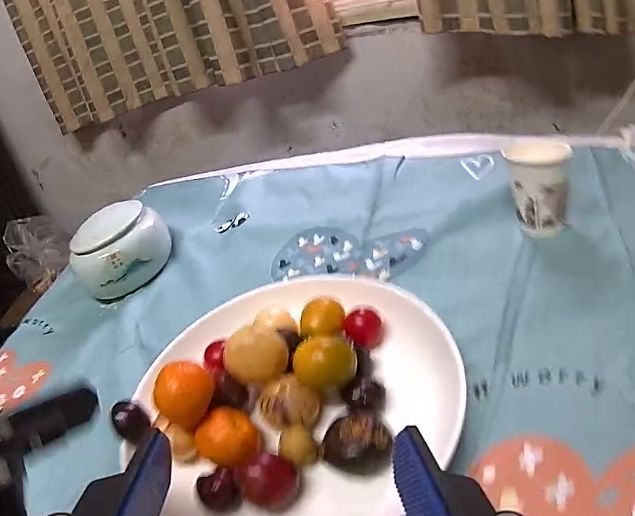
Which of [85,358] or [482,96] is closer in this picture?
[85,358]

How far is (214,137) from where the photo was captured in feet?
3.997

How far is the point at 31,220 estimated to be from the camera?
1101 millimetres

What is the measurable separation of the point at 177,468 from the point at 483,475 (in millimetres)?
217

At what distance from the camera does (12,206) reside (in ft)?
4.587

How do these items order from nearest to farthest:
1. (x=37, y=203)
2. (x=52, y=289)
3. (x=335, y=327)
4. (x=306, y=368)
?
(x=306, y=368)
(x=335, y=327)
(x=52, y=289)
(x=37, y=203)

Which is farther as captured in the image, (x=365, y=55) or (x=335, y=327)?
(x=365, y=55)

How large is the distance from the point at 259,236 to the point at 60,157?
1.203 m

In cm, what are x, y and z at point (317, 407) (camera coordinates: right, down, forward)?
(0.1, 10.1, 29.6)

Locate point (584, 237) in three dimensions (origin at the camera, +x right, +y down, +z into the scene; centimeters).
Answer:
(26.2, -2.8, 39.3)

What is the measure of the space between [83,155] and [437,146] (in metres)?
1.201

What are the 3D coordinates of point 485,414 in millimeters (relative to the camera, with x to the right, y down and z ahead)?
(116, 103, 282)

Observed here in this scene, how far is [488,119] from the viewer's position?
101.4 centimetres

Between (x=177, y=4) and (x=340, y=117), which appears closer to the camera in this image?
(x=177, y=4)

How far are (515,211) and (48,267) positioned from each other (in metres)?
1.177

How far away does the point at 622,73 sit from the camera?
0.822m

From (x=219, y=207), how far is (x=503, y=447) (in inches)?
19.65

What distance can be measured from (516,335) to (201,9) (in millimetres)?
884

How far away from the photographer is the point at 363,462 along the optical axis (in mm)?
252

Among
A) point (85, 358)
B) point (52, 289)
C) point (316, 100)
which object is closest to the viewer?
point (85, 358)

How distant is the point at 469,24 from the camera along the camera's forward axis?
2.644 feet

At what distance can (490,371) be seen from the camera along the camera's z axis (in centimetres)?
31.0

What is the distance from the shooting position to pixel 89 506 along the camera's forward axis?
0.077 metres
